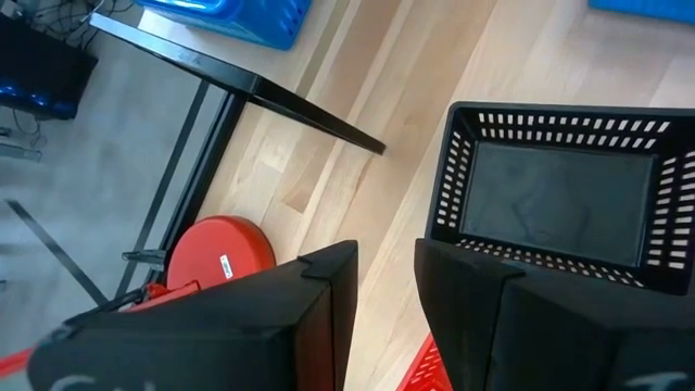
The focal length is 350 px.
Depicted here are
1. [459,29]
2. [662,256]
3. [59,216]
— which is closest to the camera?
[662,256]

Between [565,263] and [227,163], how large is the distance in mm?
369

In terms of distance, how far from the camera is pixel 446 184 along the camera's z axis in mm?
275

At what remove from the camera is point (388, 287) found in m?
0.324

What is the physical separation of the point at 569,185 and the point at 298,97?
0.217m

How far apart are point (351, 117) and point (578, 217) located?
0.729 feet

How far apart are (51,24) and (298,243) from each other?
103.90 inches

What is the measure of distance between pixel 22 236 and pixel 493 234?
119.61 inches

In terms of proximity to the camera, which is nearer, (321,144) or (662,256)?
(662,256)

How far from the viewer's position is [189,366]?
0.124 feet

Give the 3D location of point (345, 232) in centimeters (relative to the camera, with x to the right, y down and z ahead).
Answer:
(-0.5, 3.4, 35.0)

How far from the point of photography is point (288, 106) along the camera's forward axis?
0.214 meters

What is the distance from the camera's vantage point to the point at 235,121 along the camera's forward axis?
43.3cm

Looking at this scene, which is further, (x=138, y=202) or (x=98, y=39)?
(x=98, y=39)

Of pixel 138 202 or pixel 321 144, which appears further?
pixel 138 202

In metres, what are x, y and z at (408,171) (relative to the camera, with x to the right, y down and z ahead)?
(0.055, -0.026, 0.330)

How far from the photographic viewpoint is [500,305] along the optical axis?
62 millimetres

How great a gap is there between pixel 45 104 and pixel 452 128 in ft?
8.788

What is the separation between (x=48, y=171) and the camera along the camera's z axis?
226.8 cm

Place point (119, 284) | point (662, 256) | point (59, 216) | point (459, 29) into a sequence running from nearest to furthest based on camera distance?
point (662, 256) < point (459, 29) < point (119, 284) < point (59, 216)

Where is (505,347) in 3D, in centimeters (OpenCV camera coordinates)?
(2.7, 2.6, 6.0)

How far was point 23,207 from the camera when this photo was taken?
2.335 meters

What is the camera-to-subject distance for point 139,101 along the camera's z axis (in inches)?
77.07
